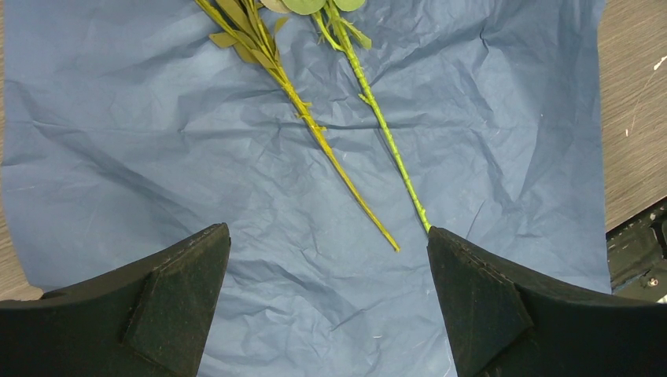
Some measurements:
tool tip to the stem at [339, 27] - 0.202 m.
